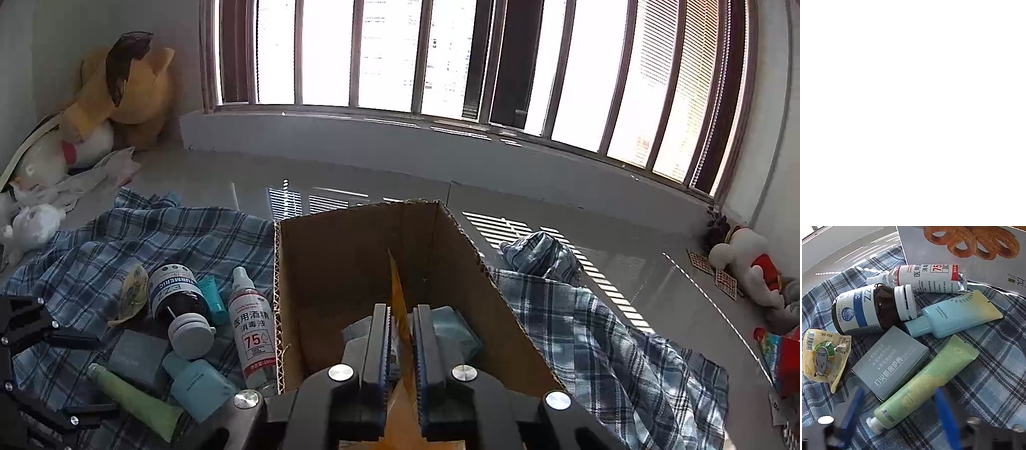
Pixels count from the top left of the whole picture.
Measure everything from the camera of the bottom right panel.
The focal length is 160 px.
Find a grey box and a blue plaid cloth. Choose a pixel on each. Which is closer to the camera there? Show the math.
Grey box: pixel (892, 362), depth ≈ 14.4 cm
Blue plaid cloth: pixel (1017, 367), depth ≈ 12.3 cm
Compare the depths: 12.3 < 14.4
Answer: blue plaid cloth
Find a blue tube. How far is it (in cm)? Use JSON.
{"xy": [955, 317], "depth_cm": 15.3}
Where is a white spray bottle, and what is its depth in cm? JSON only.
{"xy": [926, 278], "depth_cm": 17.8}
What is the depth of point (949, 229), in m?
0.143
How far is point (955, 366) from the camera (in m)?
0.131
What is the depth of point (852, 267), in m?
0.278
